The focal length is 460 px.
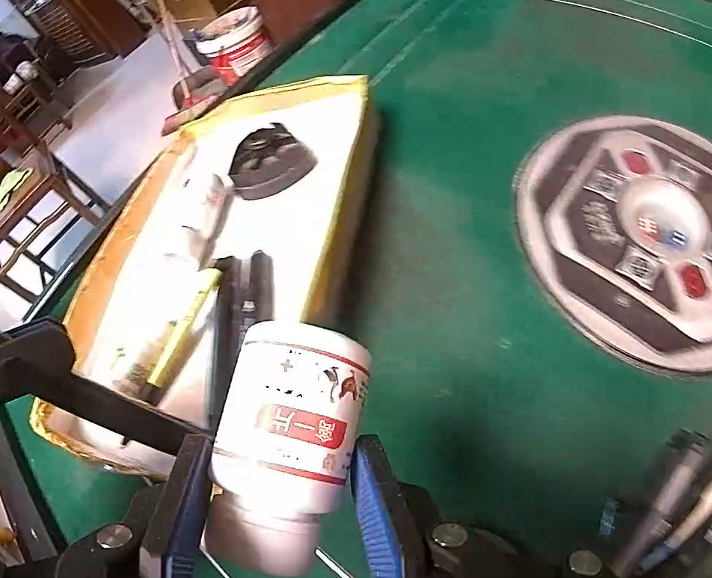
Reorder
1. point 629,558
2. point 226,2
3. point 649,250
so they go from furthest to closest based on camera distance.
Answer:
point 226,2
point 649,250
point 629,558

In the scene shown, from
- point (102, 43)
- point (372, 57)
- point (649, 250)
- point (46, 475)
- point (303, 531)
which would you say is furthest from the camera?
point (102, 43)

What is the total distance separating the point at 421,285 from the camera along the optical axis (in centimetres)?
26.4

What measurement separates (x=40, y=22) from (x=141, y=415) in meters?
4.86

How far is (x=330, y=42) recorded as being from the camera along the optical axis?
0.46 metres

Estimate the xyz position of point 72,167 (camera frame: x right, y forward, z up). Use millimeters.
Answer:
(-1644, 2301, 764)

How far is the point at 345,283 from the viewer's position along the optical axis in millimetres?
274

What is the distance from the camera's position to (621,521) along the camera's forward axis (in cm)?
16.6

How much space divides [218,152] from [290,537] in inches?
13.15

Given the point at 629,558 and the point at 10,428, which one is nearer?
the point at 629,558

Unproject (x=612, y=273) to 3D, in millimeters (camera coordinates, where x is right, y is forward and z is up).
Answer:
(145, 232, 11)

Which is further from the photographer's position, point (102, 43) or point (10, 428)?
point (102, 43)

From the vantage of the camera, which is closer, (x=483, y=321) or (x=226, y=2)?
(x=483, y=321)

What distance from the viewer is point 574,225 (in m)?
0.26

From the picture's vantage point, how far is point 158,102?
7.595ft

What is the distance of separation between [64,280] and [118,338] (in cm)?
12.8

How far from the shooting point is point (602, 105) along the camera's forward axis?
0.982 ft

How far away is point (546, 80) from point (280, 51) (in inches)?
11.28

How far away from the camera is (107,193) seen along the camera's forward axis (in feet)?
6.40

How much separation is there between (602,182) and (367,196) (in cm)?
16.1

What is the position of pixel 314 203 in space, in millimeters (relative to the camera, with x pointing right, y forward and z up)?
(-28, 316, 59)

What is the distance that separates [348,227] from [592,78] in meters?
0.25

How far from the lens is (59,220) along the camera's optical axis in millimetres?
1850
